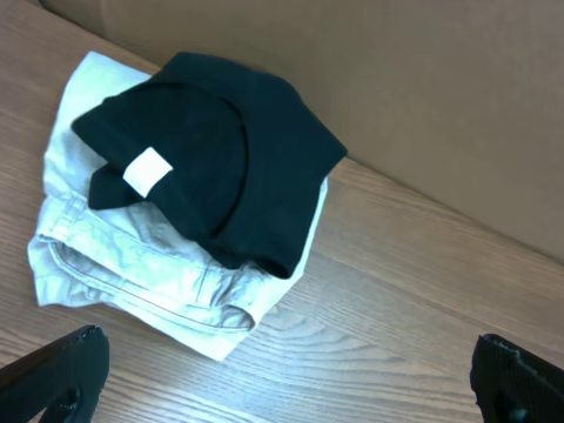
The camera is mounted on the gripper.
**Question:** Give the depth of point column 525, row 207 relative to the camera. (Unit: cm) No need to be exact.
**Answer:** 55 centimetres.

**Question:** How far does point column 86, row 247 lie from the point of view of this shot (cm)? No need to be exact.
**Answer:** 32 centimetres.

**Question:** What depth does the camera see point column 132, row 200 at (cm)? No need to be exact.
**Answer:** 35 centimetres.

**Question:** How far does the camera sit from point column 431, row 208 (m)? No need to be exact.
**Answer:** 0.61 metres.

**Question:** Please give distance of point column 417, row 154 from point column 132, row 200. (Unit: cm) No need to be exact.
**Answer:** 37 centimetres.

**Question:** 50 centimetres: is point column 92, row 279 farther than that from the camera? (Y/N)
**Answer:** N.

